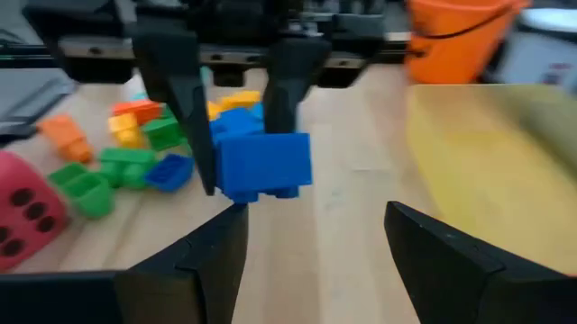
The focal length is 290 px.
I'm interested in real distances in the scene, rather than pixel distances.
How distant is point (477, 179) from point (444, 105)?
0.339 feet

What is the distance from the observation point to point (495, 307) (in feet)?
0.183

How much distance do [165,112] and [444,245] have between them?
0.407m

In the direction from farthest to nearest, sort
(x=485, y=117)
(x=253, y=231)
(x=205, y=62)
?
(x=485, y=117) → (x=253, y=231) → (x=205, y=62)

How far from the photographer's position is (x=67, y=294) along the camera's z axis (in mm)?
35

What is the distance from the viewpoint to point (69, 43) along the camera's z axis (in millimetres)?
137

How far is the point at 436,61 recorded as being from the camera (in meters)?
0.454

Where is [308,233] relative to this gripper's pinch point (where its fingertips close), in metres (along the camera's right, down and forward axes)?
(0.008, 0.049, 0.173)

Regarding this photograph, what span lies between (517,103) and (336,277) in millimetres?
332

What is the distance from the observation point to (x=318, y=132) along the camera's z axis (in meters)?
0.402

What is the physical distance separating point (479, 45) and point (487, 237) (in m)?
0.299

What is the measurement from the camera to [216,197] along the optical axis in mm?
317

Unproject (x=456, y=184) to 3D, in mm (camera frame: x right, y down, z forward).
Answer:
(145, 19, 252)

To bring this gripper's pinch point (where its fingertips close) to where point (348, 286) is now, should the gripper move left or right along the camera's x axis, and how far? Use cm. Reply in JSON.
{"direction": "right", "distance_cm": 3.8}

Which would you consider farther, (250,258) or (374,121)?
(374,121)

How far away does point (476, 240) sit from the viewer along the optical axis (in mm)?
73

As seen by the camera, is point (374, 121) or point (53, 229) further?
point (374, 121)

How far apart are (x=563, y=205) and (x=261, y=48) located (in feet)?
1.117

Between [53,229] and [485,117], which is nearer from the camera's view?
[53,229]

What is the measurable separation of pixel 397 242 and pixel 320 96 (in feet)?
1.327

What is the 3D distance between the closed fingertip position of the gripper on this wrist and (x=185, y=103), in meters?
0.091

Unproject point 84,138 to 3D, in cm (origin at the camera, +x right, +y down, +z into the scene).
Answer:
(-25.0, -3.1, 35.1)

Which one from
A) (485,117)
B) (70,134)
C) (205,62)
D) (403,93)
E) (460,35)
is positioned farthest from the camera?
(403,93)

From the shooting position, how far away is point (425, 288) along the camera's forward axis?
7.9 cm

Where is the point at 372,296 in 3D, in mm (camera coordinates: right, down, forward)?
(67, 108, 236)

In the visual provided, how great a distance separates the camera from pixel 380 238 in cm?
27.5

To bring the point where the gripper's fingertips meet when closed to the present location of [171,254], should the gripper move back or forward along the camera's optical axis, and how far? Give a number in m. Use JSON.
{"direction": "back", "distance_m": 0.043}
